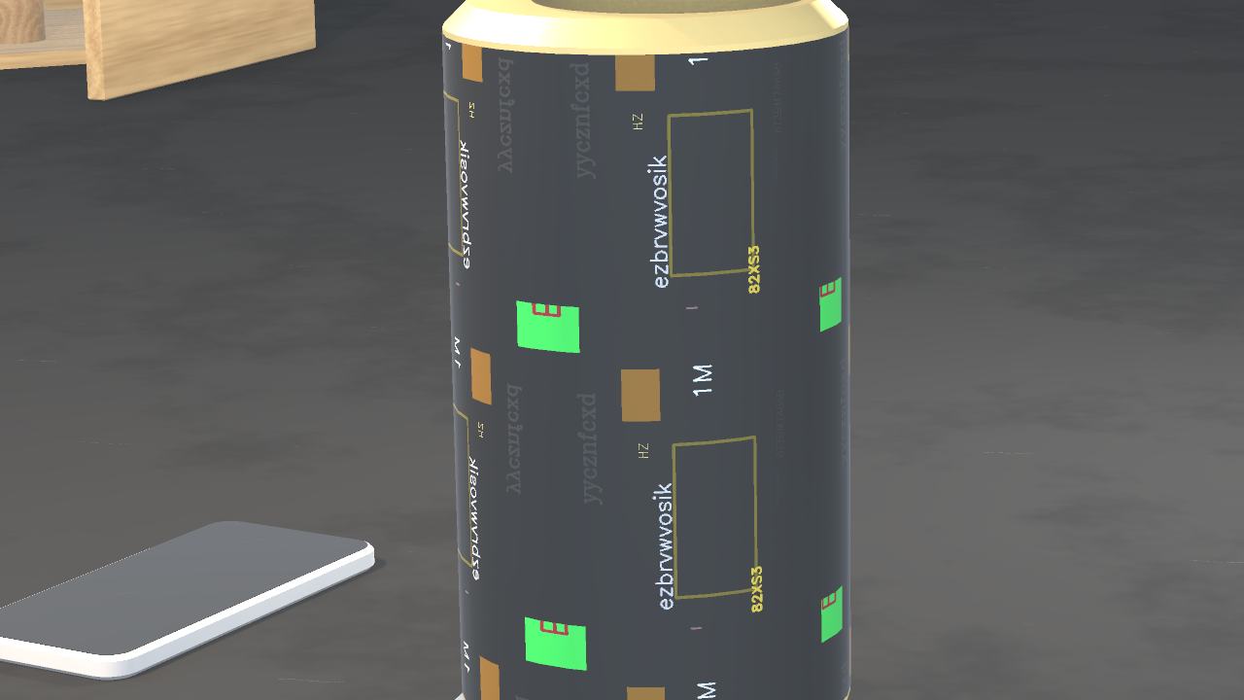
Prompt: depth from camera for the phone @ (174, 598)
I need it in inches. Leave out the unit.
Response: 43

Prompt: How far off is the spot at pixel (1, 224) from whoever took this picture? I need it in inches. Leave out the unit.
Response: 71

Prompt: From this vantage point, how far off is the spot at pixel (961, 407)? I need it in inches. Leave out the unit.
Response: 53

Prompt: Where along the depth axis is the spot at pixel (69, 660), counting from the camera? I need it in inches. Leave out the unit.
Response: 41

Prompt: Tell me the distance between the phone @ (174, 598) and the spot at pixel (893, 526). I need it in inches. Leave out the unit.
Response: 11

Prompt: How far does the camera sit from the spot at pixel (893, 526)? I need it in inches. Leave out the unit.
Response: 47

Prompt: Work out how far the spot at pixel (107, 602) is from the camera's viewpoint. I need it in inches. Leave out the unit.
Response: 43

Prompt: Range to the spot at pixel (1067, 542)? I need it in inches. Leave out the unit.
Response: 46

